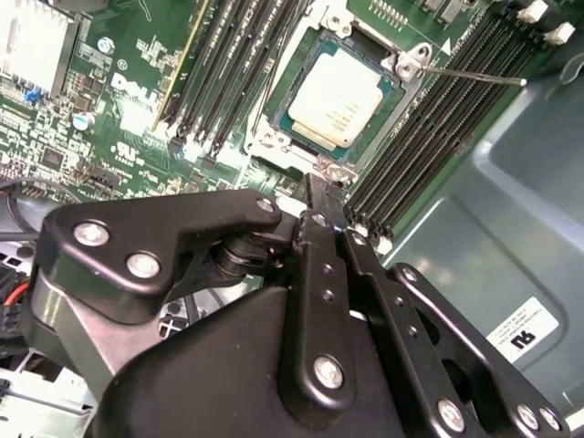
Tell me the distance between the camera and pixel [502, 128].
~21.5 centimeters
The silver cpu cover at [335, 97] is how far from the camera?
~19.9 centimeters
Tell me how far into the scene pixel [70, 324] sits, measured from the camera.
~6.6 centimeters
Is it the case that pixel [35, 94] is closer to the camera than pixel [305, 232]?
No
Given pixel [216, 42] and pixel [84, 359], return the one closer to the camera.
Pixel [84, 359]
depth from camera for pixel [434, 218]
~23.1 centimeters
